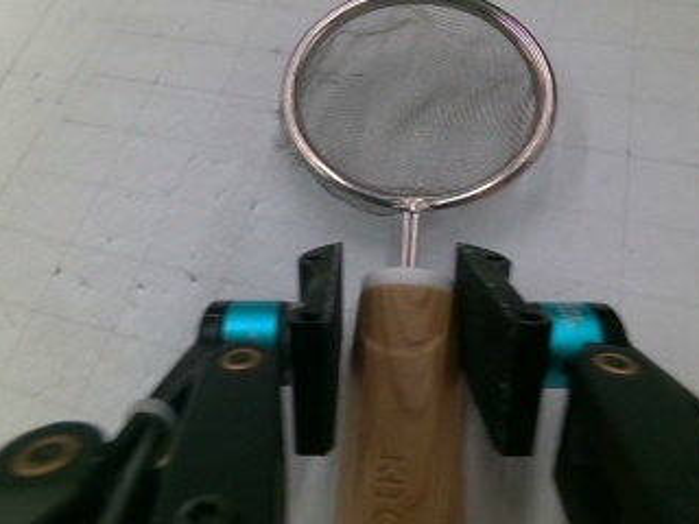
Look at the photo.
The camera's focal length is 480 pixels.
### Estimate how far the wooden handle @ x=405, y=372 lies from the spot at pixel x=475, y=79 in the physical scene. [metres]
0.089 m

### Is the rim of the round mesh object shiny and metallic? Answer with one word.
Yes

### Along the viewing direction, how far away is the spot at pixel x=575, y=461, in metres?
0.065 m

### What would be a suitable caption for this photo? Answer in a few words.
Robot gripper at a strainer's wooden handle

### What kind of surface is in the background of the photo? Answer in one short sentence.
It is a scuffed, whitish surface marked with faint lines.

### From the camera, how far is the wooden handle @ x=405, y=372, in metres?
0.078 m

